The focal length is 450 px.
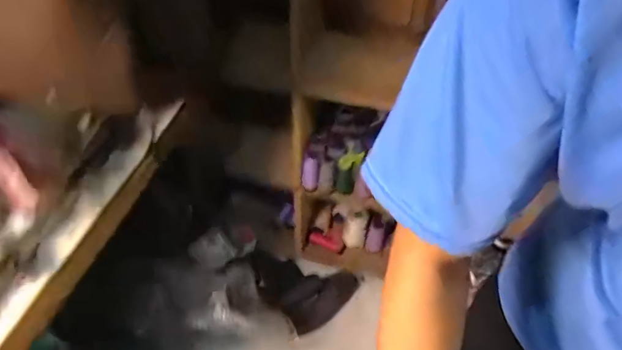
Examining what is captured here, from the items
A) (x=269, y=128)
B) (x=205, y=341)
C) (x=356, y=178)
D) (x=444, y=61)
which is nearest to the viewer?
(x=444, y=61)

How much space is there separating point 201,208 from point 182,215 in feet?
0.187

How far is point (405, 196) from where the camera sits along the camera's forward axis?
0.992 ft

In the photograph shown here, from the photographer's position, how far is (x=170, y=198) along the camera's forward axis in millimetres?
1290

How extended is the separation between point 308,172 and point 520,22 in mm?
934

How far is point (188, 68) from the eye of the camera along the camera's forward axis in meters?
0.945

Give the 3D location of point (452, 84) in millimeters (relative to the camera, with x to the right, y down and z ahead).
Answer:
(77, -49, 246)

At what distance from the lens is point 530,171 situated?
25.0 centimetres

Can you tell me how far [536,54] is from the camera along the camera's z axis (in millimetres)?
205

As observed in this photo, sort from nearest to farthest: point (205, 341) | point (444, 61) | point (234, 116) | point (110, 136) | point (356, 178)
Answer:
point (444, 61)
point (110, 136)
point (205, 341)
point (356, 178)
point (234, 116)

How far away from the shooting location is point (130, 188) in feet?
2.124

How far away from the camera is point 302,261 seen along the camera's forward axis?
1.415 meters

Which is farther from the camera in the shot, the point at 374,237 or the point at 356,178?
the point at 374,237

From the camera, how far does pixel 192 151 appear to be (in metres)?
1.185

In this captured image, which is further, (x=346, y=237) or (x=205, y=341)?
(x=346, y=237)

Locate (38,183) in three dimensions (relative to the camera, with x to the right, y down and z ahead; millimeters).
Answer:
(-345, 11, 568)

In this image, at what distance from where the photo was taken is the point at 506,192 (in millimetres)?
263

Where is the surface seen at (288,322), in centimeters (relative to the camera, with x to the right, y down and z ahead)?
(-5.5, 36.5, 111.1)

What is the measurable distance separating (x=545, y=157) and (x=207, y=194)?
117.6 centimetres

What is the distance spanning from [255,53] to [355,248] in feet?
2.169

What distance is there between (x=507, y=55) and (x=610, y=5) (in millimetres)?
53

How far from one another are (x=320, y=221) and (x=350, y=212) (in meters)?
0.105

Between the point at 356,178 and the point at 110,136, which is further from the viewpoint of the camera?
the point at 356,178
